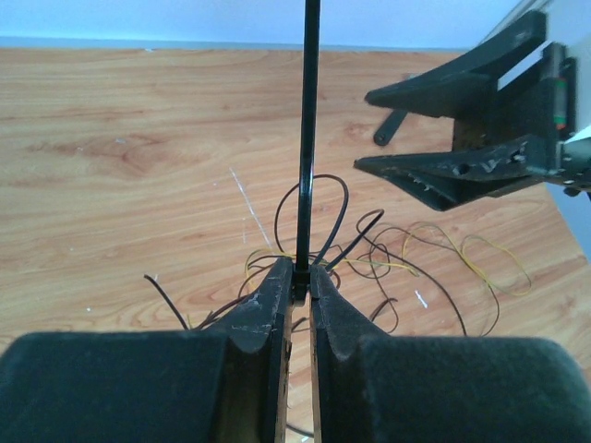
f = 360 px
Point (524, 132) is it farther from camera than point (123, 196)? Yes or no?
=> no
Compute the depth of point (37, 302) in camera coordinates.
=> Around 0.319 metres.
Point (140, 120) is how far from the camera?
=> Approximately 0.418 metres.
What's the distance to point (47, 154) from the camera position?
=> It's 0.368 metres away.
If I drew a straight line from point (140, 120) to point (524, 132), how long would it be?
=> The distance is about 0.387 metres.
